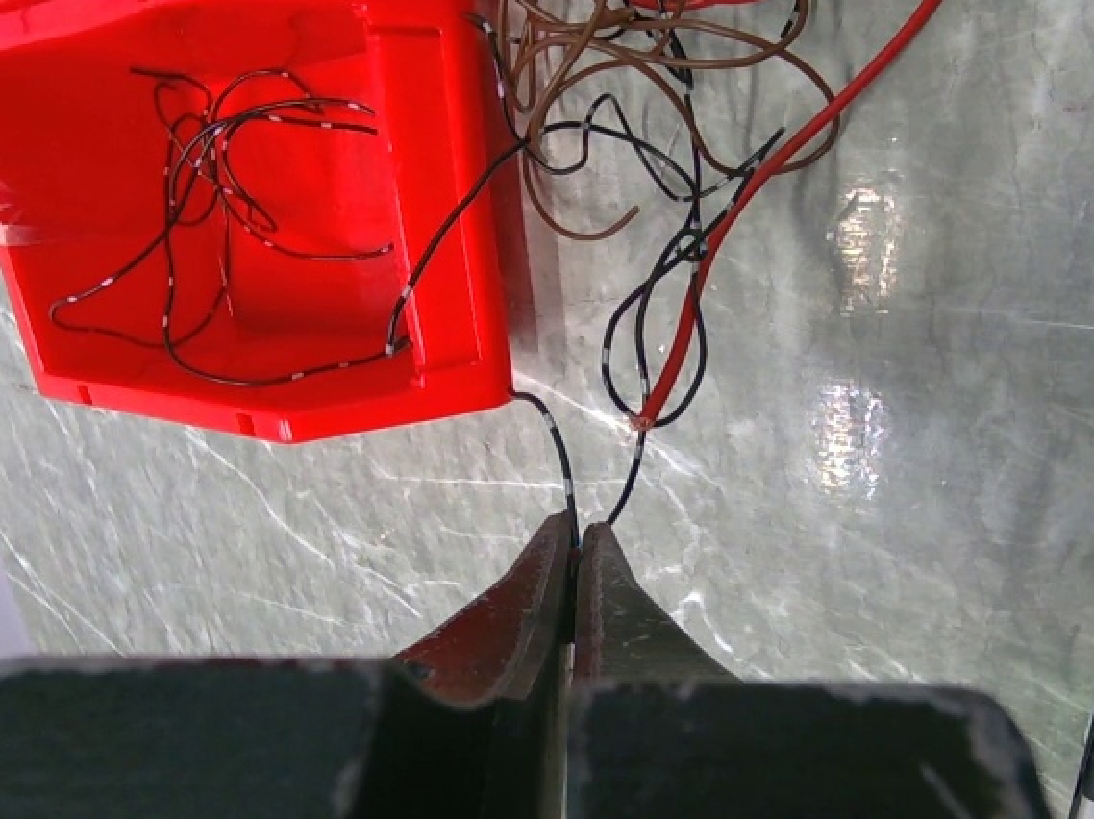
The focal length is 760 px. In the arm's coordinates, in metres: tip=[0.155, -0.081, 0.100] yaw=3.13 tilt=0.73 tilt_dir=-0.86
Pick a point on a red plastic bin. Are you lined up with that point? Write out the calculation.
Red plastic bin: at (395, 49)
Spot straight below the gripper: (754, 416)
Error right in the picture ≈ -0.087 m
Error up in the picture ≈ 0.098 m
Picture right, in the arm's axes = (cos(yaw), sin(yaw)) = (cos(3.13), sin(3.13)) = (-1.000, 0.012)
Picture up, in the arm's axes = (-sin(yaw), cos(yaw)) = (-0.012, -1.000)
Move = error right × picture right + error up × picture up = -0.087 × (-1.000, 0.012) + 0.098 × (-0.012, -1.000) = (0.086, -0.099) m
Goal = tip + move = (0.155, -0.081) + (0.086, -0.099) = (0.241, -0.180) m
Length of the move = √(0.086² + (-0.099)²) = 0.131 m
Lined up (within 0.02 m)? 0.131 ≥ 0.02, so no
